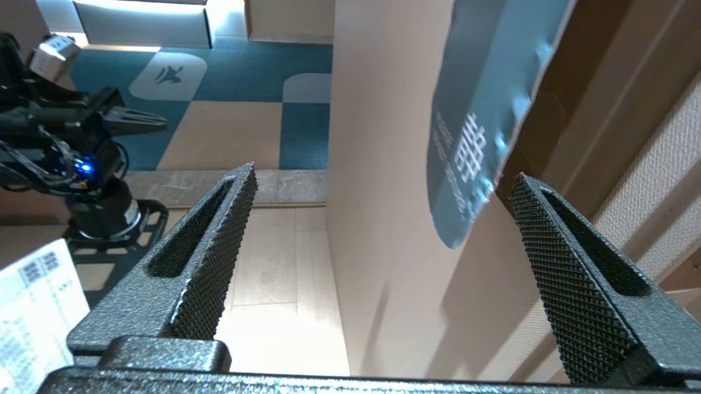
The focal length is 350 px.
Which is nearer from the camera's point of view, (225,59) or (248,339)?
(248,339)

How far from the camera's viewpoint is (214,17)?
9.426 ft

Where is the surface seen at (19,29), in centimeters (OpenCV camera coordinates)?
(-92.9, -46.7, 98.7)

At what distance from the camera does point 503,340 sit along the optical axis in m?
0.246

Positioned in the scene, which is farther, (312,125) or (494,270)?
(312,125)

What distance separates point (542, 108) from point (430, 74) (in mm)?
183

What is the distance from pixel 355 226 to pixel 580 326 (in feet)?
2.263

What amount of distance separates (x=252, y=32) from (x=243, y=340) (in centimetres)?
282.3

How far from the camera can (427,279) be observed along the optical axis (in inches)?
14.93

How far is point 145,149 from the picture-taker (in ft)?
5.706

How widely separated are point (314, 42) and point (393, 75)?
2.927 metres

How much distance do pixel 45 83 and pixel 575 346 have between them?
582mm

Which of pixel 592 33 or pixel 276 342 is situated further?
pixel 276 342

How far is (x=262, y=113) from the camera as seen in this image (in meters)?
2.069

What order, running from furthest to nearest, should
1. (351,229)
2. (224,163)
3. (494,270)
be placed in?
(224,163), (351,229), (494,270)

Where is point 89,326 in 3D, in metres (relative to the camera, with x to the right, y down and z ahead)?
(-0.048, 0.024, 0.064)

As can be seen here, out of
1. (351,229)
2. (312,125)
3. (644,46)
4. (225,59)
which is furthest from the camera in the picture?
(225,59)

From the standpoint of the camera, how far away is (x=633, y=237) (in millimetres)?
152

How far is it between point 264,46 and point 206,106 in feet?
3.695

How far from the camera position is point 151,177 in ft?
5.149

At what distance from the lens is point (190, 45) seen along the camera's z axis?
2810 mm

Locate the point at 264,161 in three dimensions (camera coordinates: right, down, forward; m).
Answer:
(-0.419, -0.170, 1.698)

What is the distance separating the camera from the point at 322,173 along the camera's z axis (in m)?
1.637
